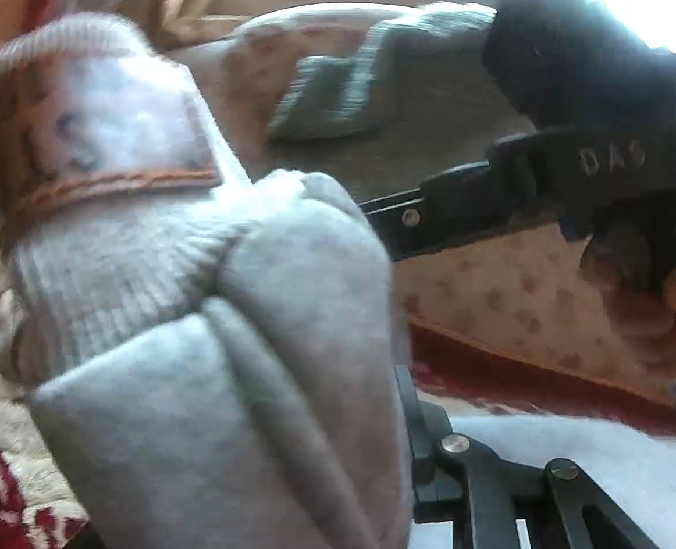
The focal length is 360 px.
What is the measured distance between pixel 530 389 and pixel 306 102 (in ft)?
1.61

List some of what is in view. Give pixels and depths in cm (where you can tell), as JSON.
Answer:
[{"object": "light grey fleece pants", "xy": [245, 373]}, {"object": "grey-green folded cloth", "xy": [361, 82], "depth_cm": 43.8}]

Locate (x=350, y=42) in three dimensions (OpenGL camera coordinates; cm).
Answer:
(1.5, 37.8, -49.3)

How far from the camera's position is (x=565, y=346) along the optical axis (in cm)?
42.6

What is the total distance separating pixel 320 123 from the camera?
18.03 inches

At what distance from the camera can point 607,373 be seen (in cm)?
41.2

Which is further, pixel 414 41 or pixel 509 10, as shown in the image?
pixel 414 41

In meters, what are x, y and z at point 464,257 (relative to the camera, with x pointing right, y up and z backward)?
(0.171, 0.024, -0.462)

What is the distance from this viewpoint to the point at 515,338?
1.435 feet

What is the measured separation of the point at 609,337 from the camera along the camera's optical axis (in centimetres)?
41.7

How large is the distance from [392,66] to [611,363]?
0.55 m

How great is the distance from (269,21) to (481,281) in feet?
1.91

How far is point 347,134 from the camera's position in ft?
1.52

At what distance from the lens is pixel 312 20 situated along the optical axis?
510 millimetres

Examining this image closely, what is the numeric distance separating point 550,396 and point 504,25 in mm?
446

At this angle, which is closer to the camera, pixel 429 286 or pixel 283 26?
pixel 429 286

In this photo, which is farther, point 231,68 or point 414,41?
point 231,68

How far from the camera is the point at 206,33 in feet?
1.98
